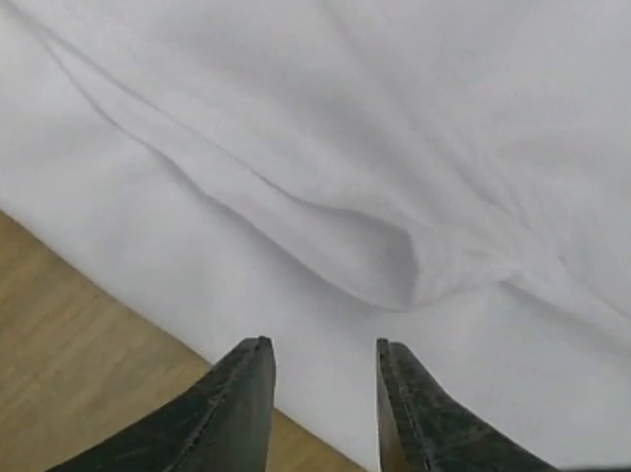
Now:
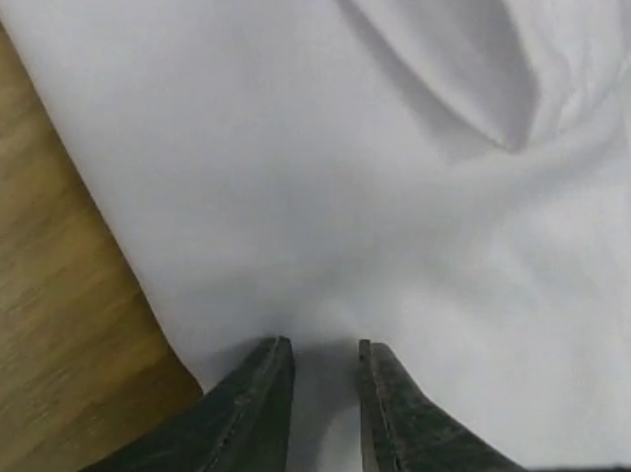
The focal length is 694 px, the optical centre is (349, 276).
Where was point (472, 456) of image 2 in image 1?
on the gripper
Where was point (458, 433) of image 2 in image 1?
on the gripper
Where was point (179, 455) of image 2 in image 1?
on the gripper
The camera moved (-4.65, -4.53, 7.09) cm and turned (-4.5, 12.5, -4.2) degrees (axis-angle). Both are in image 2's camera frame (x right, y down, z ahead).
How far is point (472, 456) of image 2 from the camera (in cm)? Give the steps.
Match in image 1: it moves with the camera, so can't triangulate
Depth ≈ 8.3 cm
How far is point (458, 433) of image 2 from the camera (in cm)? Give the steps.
Match in image 1: it moves with the camera, so can't triangulate
Depth ≈ 9.2 cm
